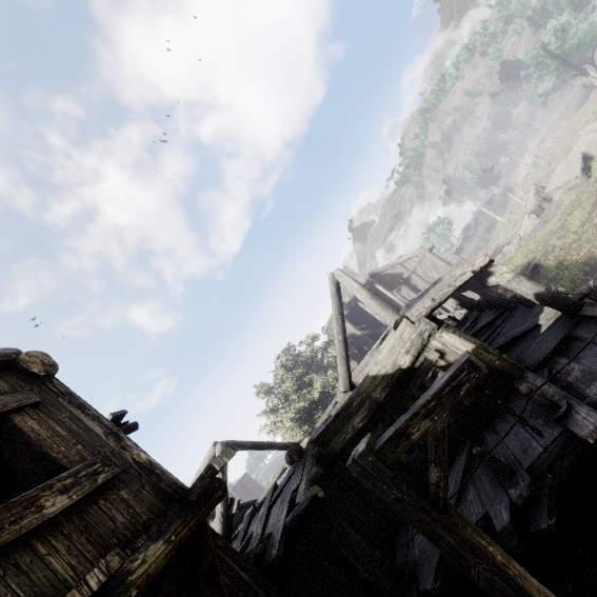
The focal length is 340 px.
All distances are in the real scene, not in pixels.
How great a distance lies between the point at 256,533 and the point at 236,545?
70.9 inches

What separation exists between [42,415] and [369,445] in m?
3.56

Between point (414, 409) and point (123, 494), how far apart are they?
3.07 metres

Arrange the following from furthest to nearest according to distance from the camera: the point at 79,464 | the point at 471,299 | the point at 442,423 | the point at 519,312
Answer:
the point at 471,299, the point at 519,312, the point at 79,464, the point at 442,423

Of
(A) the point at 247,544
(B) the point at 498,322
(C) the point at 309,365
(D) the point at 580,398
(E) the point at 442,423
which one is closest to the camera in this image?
(E) the point at 442,423

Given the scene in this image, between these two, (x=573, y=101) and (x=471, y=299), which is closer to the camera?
(x=471, y=299)

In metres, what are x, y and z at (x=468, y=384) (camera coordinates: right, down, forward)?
(1.39, 0.71, 2.64)

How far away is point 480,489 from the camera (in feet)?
21.3

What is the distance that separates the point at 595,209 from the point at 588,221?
24.0 inches

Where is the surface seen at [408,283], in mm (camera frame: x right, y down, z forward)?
(10562, -1335, 31737)

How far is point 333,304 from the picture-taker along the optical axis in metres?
13.1

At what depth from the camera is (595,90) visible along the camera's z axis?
4209 cm

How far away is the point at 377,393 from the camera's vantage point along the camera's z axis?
8806 mm

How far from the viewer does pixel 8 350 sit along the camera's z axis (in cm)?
429

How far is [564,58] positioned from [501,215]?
2019cm

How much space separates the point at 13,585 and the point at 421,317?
8282 mm

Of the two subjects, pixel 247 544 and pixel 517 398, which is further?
pixel 247 544

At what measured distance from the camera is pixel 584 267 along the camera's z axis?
1235 cm

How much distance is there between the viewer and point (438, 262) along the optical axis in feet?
101

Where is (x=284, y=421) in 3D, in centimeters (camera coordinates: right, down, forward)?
(-90, 907, 2434)

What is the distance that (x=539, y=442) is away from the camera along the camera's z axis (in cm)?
588

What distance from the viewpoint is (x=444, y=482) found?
9.23 feet

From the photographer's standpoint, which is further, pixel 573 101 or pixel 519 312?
pixel 573 101
